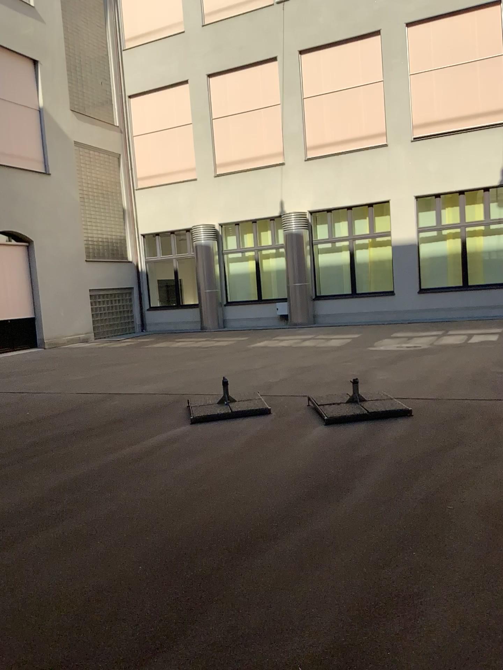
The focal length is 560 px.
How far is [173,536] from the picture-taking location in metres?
3.33

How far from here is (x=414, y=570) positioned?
107 inches

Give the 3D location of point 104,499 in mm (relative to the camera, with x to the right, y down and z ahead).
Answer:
(-1048, 1185, 3973)

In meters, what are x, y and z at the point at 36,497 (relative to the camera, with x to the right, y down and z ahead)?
(-1.59, 1.21, 4.12)

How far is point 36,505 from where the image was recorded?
3982 mm

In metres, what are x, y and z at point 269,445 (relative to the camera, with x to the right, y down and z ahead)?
(0.15, 0.97, 4.85)

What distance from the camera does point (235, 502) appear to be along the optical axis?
3750 millimetres

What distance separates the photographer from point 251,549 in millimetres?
3092

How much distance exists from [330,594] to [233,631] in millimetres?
490

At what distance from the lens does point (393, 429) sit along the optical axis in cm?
495

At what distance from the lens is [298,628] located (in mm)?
2373

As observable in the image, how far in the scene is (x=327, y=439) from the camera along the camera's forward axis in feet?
15.9

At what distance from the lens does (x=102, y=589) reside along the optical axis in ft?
9.25

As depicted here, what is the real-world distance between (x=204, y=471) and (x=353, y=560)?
1.75 meters

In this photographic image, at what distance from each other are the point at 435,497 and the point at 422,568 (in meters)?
0.87
